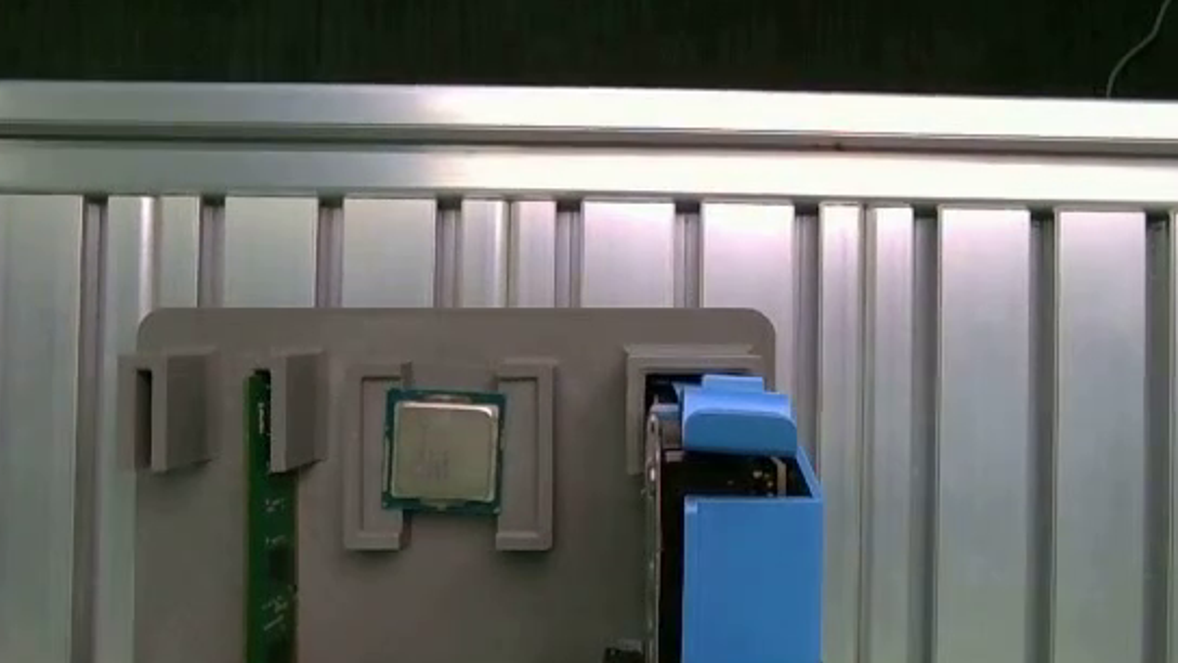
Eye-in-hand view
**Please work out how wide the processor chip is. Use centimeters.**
3.5cm

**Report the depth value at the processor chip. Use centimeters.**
26.1cm

